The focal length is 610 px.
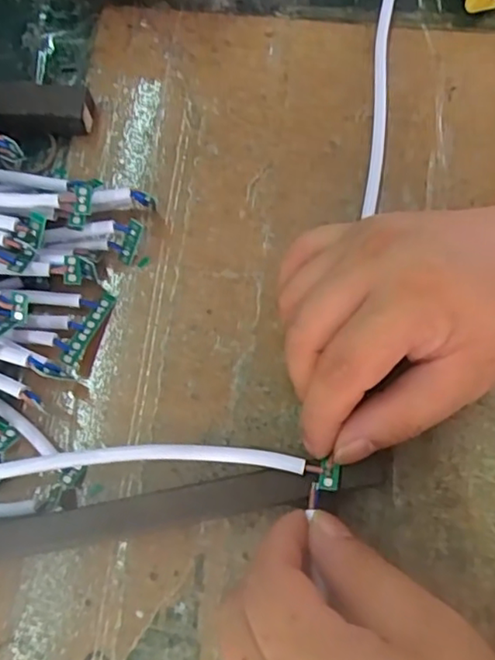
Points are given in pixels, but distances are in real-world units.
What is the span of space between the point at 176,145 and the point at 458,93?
154 millimetres

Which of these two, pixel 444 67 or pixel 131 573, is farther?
pixel 444 67

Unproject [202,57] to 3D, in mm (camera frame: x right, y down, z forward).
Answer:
(-25, -150, 340)

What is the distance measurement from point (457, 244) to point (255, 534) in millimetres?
147

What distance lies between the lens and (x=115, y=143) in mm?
324

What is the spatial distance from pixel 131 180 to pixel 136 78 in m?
0.063

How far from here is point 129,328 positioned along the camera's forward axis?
0.293 m

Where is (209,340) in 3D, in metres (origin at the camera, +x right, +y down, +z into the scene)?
(-0.018, 0.005, 0.291)

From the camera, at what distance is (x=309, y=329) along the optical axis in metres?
0.244

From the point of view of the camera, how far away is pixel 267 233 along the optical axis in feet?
1.006

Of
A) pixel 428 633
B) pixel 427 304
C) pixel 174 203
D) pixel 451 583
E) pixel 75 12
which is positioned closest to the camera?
pixel 428 633

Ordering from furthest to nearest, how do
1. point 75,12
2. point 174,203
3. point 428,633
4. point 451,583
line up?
point 75,12 > point 174,203 > point 451,583 > point 428,633

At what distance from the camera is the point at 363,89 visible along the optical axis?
32.8 centimetres

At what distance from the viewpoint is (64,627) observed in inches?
10.07

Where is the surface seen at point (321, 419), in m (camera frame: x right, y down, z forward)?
(0.029, 0.035, 0.237)

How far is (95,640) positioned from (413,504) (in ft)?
0.480

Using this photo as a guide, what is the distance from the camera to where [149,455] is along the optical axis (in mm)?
248

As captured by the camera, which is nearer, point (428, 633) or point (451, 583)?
point (428, 633)

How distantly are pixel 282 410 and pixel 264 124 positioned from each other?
0.153 m

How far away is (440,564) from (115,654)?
0.462 feet

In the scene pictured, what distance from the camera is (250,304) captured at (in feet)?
0.975

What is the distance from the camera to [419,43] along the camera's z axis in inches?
13.34

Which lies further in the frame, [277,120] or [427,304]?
[277,120]
